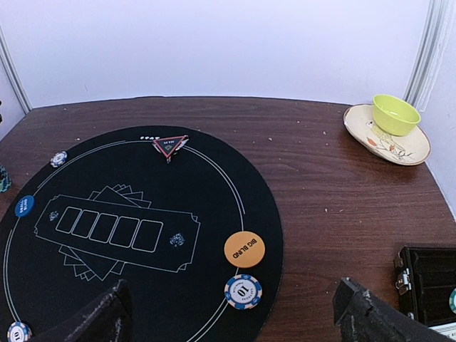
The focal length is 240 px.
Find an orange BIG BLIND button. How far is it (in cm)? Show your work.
Position in the image: (244, 247)
Edge pixels: (224, 249), (264, 249)
Size in the image = 264 - 224 = 40 px
Real size ≈ 4.8 cm
Distance from the camera = focal length * real size / size in the image = 240 * 4.8 / 40 = 28.8 cm
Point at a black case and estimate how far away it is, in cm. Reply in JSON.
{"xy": [425, 268], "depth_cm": 21.1}
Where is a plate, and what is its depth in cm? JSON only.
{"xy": [409, 149], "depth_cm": 39.0}
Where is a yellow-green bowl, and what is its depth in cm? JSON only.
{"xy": [393, 117], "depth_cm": 37.7}
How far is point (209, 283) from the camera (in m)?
0.251
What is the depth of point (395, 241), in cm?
27.2
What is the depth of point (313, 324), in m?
0.212
